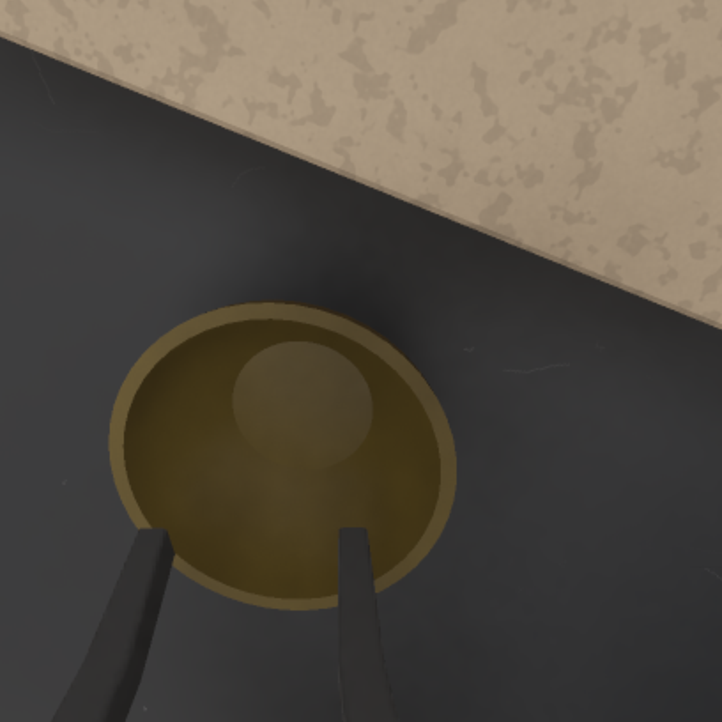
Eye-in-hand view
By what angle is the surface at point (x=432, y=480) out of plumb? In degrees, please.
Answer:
15°.
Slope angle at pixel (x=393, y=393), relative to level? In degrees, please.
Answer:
57°.
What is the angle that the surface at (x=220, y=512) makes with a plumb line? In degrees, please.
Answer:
28°.
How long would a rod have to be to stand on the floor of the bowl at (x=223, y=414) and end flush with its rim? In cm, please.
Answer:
3.7 centimetres.
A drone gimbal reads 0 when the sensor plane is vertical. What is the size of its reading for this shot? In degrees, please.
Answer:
68°.
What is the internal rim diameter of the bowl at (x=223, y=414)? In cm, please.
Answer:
8.4 centimetres.
